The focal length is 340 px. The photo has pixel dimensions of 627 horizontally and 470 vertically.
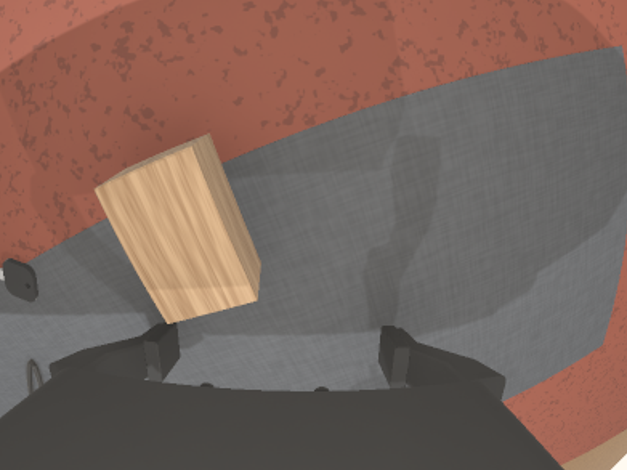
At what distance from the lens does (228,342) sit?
16.5cm

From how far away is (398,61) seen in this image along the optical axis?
0.117 metres

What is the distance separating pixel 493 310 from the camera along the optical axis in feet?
0.567

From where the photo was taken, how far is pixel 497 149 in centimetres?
13.5

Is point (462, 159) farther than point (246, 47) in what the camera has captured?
Yes

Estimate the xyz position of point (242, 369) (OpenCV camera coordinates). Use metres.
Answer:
(-0.038, 0.073, 0.174)

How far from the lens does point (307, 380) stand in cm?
18.1

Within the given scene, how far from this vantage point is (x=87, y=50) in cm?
10.2

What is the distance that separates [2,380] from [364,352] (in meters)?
0.274

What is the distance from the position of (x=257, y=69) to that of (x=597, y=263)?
0.738 feet

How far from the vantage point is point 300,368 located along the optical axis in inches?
6.94

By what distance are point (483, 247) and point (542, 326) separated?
0.296ft

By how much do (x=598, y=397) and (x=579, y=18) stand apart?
1.178 feet

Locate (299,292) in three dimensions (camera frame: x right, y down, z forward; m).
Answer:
(-0.006, 0.026, 0.155)

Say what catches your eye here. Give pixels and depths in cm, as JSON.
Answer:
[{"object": "block", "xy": [183, 231], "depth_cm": 10.7}, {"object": "key", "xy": [13, 276], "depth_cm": 13.4}]

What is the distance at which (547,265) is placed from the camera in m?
0.164
